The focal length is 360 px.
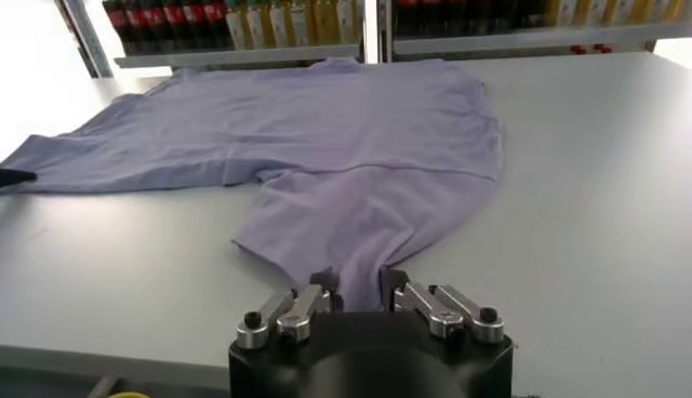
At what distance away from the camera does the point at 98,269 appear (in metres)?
0.24

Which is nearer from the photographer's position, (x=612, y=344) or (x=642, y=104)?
(x=612, y=344)

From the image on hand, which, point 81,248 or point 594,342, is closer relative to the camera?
point 594,342

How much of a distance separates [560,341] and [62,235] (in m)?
0.35

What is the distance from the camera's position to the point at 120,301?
22.0 centimetres

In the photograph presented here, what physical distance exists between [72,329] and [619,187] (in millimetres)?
382

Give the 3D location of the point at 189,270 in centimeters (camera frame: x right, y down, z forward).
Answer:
(-10.8, 4.7, 23.7)

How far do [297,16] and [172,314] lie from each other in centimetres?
102.8

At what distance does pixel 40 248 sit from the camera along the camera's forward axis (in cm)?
26.3

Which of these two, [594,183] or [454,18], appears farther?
[454,18]

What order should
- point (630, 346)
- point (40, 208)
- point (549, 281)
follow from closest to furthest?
point (630, 346)
point (549, 281)
point (40, 208)

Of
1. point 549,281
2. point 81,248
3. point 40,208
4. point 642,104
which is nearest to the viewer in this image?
point 549,281

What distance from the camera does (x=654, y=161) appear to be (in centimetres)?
28.9

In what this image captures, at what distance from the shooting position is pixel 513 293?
0.20 m

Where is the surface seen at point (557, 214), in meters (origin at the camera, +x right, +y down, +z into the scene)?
(0.146, 0.010, 0.248)

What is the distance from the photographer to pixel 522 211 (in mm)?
255

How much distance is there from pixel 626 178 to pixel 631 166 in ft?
0.07

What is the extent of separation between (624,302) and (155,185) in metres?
0.36

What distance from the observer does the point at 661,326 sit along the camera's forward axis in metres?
0.18

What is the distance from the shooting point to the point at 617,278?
0.21 meters

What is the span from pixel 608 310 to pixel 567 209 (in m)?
0.08

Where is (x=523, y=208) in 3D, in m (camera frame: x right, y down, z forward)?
(0.127, 0.005, 0.258)

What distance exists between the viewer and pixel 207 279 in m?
0.23
